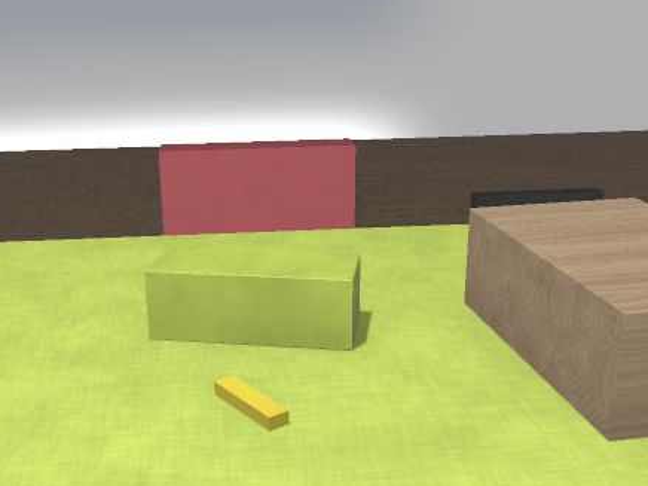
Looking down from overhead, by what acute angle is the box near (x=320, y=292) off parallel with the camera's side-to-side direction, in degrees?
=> 7
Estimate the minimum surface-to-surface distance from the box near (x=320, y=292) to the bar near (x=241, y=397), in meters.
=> 0.077
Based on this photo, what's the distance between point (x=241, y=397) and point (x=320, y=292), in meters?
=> 0.124
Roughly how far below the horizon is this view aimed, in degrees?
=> 17
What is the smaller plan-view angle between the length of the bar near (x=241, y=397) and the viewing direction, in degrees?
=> 39
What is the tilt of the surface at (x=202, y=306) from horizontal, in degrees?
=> 90
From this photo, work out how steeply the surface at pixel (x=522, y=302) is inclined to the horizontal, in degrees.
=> 90
